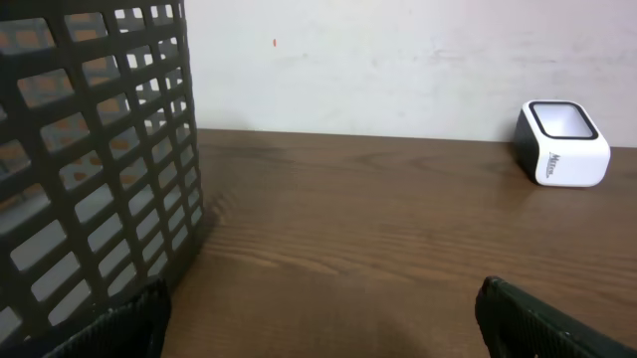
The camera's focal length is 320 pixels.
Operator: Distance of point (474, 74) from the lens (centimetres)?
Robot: Roughly 52.7 cm from the viewpoint.
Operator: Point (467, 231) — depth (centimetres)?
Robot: The depth is 37.4 cm.
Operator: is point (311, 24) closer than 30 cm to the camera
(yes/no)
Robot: no
